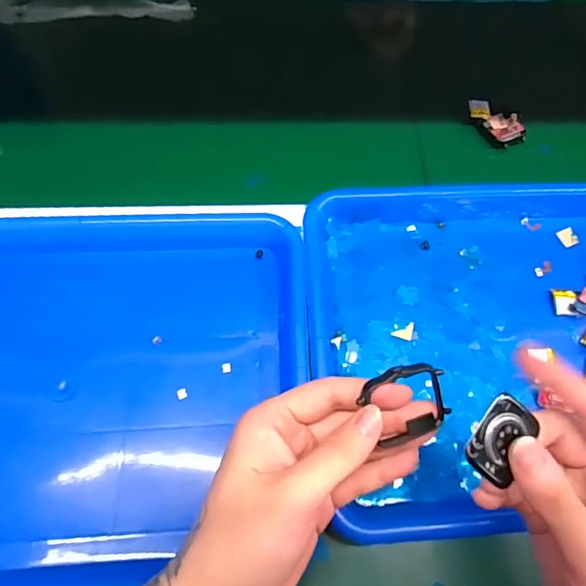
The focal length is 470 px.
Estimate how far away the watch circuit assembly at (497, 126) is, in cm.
46.1
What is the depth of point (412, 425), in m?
0.246
